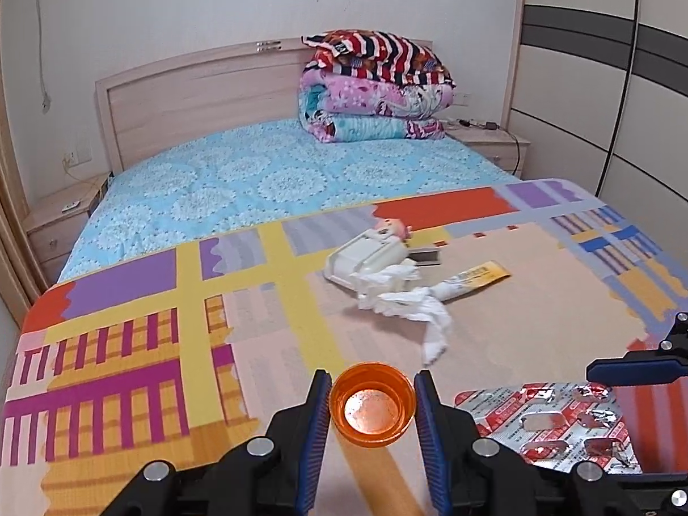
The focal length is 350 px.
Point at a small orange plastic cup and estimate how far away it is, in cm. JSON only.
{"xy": [373, 412], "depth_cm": 11.8}
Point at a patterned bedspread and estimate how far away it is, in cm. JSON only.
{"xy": [135, 389], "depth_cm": 20.0}
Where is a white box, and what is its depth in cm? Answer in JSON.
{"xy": [368, 257], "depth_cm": 27.6}
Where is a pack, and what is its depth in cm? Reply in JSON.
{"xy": [551, 423], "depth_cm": 14.2}
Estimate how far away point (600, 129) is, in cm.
144.2
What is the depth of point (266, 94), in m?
1.487
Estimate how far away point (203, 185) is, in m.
1.052
